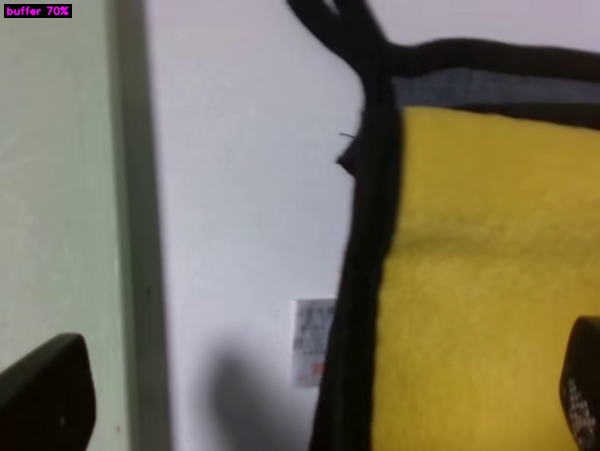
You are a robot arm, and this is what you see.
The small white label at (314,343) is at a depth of 17.5 cm.
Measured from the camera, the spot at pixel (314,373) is 17.4 cm away.
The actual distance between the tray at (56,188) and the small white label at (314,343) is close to 9.9 cm.
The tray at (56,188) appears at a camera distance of 19.1 cm.
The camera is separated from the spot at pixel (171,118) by 19.1 cm.
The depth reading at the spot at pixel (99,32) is 20.0 cm.
